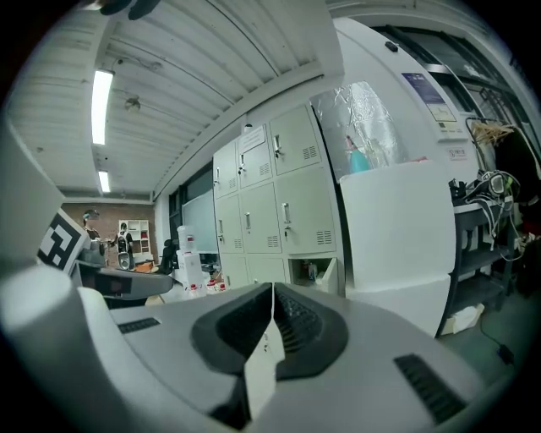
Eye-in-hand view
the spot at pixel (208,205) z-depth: 93.9 inches.
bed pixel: Not in frame.
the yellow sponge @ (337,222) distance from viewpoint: Not in the image.
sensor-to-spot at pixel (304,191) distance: 25.1 inches.
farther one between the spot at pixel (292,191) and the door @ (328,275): The spot at pixel (292,191).
